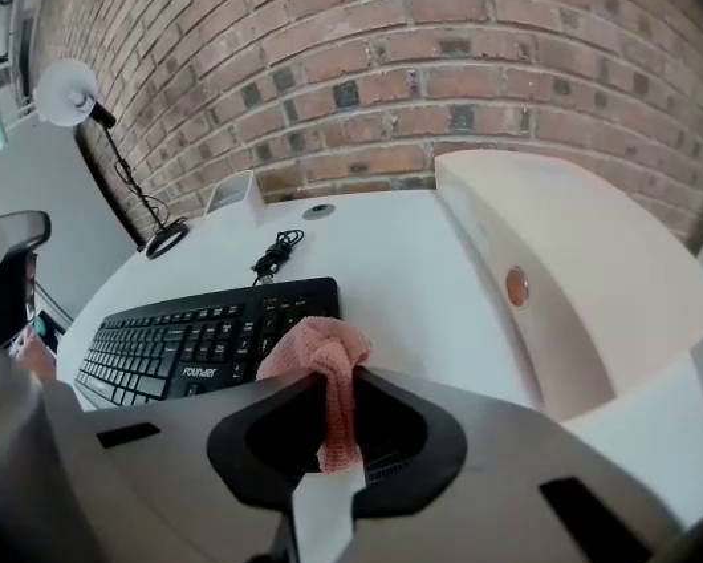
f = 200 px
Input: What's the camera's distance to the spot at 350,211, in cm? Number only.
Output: 30.1
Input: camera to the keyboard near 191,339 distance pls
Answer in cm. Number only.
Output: 15.1
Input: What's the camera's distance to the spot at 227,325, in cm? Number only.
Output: 15.4
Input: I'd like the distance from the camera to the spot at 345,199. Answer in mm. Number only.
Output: 339
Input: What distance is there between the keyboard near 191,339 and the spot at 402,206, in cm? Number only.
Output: 30.4
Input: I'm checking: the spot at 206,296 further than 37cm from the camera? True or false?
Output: false
